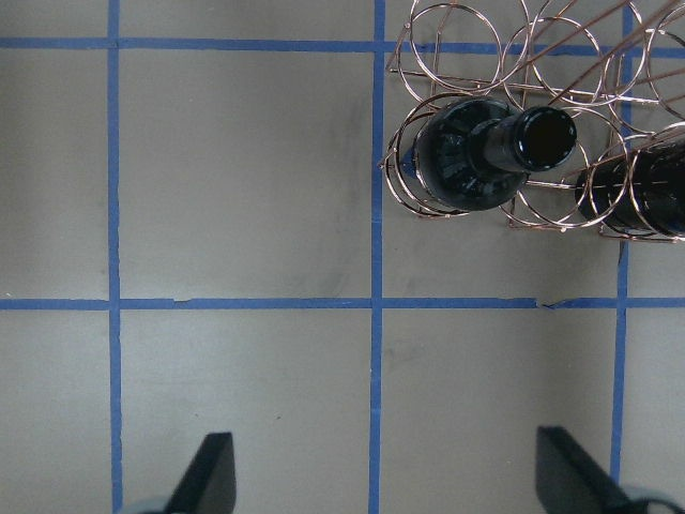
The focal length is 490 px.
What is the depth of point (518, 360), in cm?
47.7
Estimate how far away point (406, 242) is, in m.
0.467
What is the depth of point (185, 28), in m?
0.450
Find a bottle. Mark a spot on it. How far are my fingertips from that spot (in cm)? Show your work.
Where the fingertips would meet: pixel (382, 440), depth ≈ 16.0 cm
Bottle: pixel (478, 149), depth ≈ 26.7 cm
Forward = object depth - fingertip depth = 26.7 - 16.0 = 10.7 cm
Right of the fingertips ≈ 5.9 cm
Down from the fingertips ≈ -11.6 cm
Total distance = sqrt(forward^2 + right^2 + down^2) = sqrt(10.7^2 + 5.9^2 + (-11.6)^2) = 16.8 cm
